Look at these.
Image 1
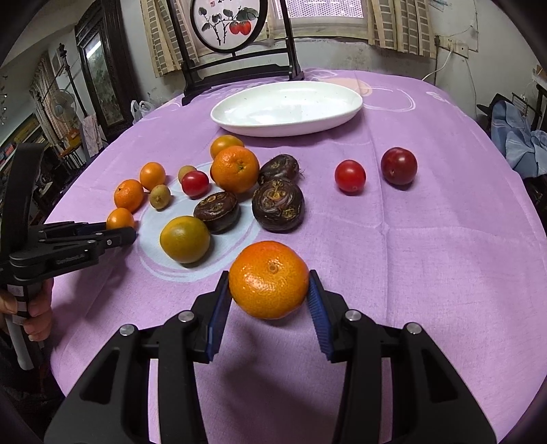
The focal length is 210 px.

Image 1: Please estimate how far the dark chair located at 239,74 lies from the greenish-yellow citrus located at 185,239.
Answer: 57.7 centimeters.
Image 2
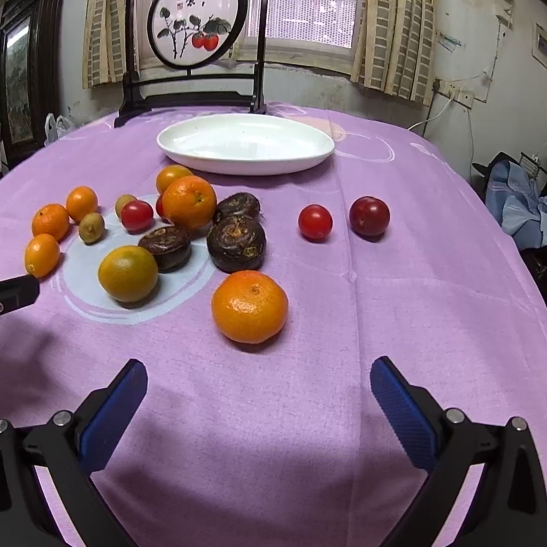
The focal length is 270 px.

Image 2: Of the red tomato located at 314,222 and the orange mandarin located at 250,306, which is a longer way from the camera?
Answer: The red tomato.
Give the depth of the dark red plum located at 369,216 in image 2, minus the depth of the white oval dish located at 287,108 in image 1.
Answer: -12.3 centimeters.
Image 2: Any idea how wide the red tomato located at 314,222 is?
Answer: 3.0 centimeters.
